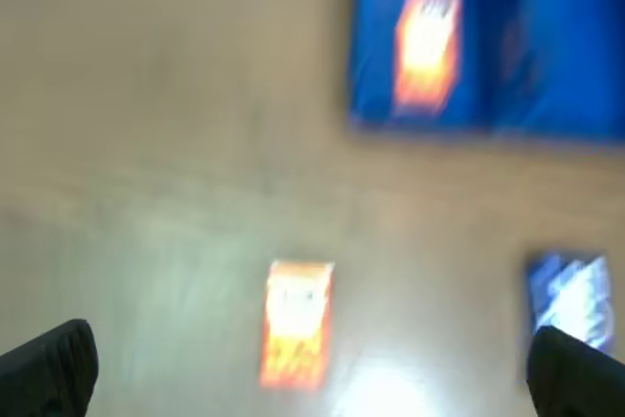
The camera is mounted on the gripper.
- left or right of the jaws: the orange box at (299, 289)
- From the hand's current position, the orange box at (299, 289) is to the left.
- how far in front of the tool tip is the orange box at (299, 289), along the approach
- Projected onto the approach axis, the distance from the fingertips to the orange box at (299, 289) comes to 14.4 centimeters.
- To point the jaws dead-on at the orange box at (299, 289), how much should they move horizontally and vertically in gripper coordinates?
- To center the orange box at (299, 289) on the tool axis, the gripper moves 1.2 centimeters left and 10.2 centimeters down.
